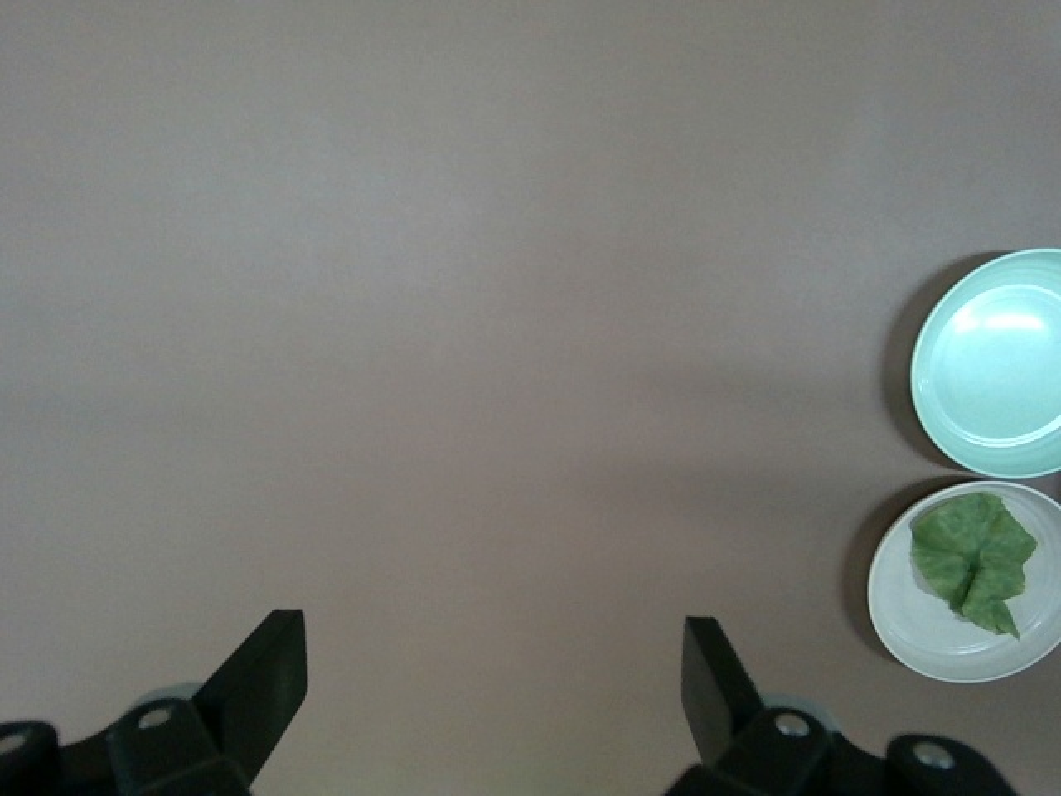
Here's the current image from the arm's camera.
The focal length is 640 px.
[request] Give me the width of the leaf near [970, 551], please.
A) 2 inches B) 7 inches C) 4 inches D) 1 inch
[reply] C
